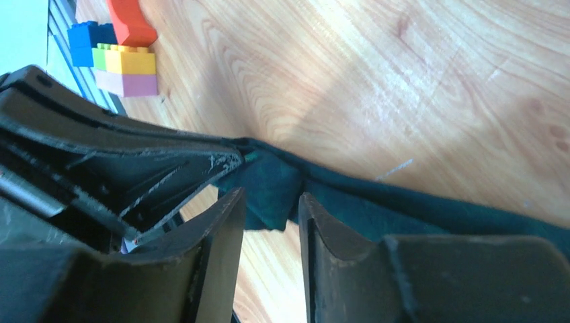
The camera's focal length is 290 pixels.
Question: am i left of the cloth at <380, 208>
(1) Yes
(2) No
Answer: 1

